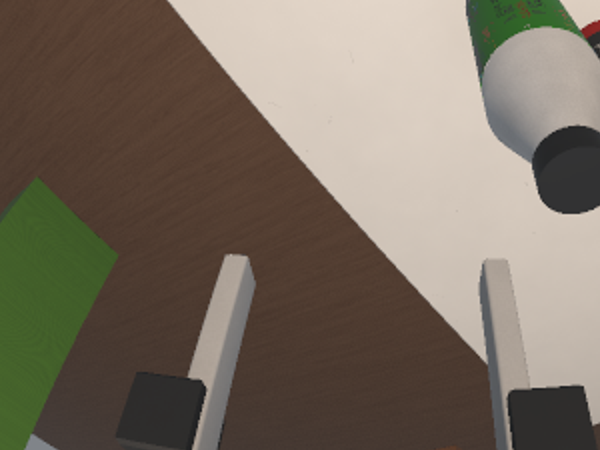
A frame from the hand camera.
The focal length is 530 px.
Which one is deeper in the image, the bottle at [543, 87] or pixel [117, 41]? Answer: pixel [117, 41]
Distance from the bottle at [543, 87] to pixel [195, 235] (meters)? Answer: 1.55 meters
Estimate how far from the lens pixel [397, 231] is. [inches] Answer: 17 inches
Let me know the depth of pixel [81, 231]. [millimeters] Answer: 1727 millimeters
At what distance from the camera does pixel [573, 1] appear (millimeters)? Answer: 271 millimeters
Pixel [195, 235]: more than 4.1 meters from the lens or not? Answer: nope
